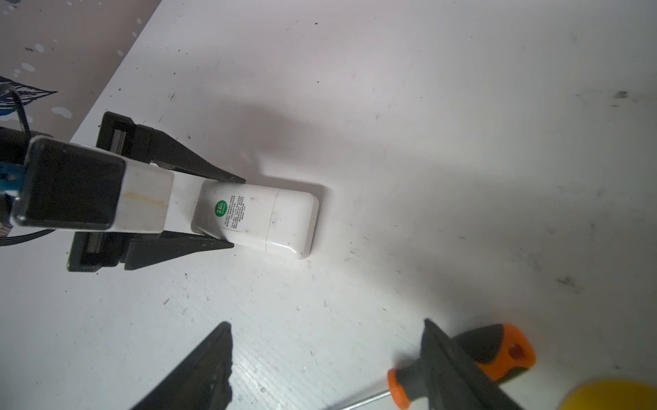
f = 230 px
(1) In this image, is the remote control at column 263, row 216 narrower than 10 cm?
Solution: Yes
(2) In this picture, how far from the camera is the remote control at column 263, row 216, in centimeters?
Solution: 20 cm
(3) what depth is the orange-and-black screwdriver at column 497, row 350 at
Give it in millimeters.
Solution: 123 mm
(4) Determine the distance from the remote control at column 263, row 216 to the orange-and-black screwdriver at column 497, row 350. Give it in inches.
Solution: 7 in
